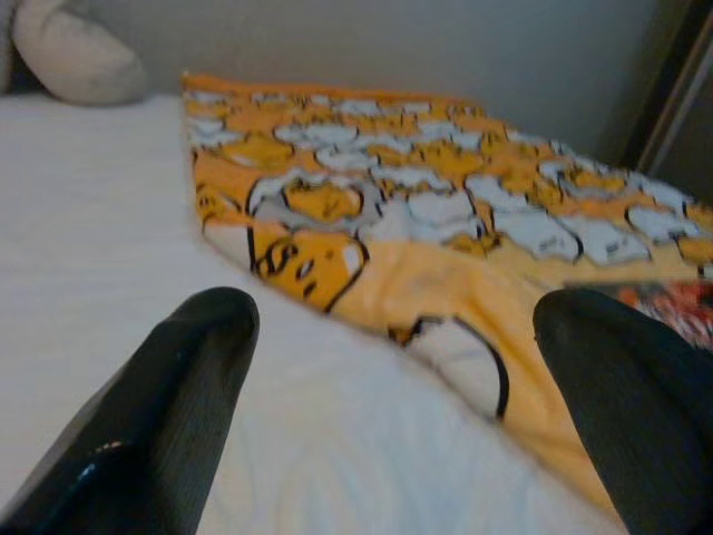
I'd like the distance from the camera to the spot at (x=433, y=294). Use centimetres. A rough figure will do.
38 centimetres

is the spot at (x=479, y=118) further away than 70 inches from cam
no

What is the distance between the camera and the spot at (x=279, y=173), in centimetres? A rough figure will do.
64 centimetres

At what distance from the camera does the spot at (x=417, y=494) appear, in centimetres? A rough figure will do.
26 centimetres

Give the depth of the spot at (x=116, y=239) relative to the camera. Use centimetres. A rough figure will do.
46 centimetres

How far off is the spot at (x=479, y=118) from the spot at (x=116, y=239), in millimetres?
908 millimetres

